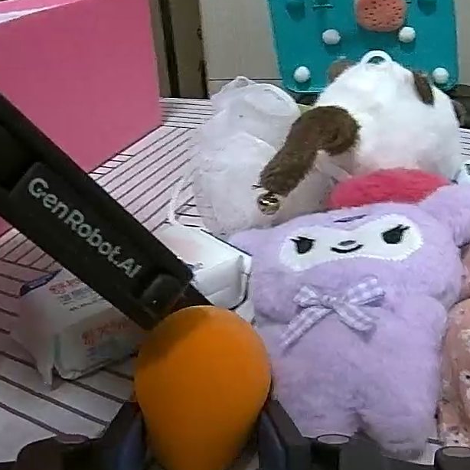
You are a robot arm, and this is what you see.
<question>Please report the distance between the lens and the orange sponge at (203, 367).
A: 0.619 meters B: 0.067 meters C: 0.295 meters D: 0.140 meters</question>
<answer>D: 0.140 meters</answer>
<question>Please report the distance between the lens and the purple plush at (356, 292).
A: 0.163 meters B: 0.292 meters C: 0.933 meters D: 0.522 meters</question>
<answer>A: 0.163 meters</answer>
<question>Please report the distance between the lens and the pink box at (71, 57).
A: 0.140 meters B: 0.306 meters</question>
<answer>B: 0.306 meters</answer>
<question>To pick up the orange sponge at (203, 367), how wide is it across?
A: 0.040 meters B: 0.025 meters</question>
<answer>A: 0.040 meters</answer>
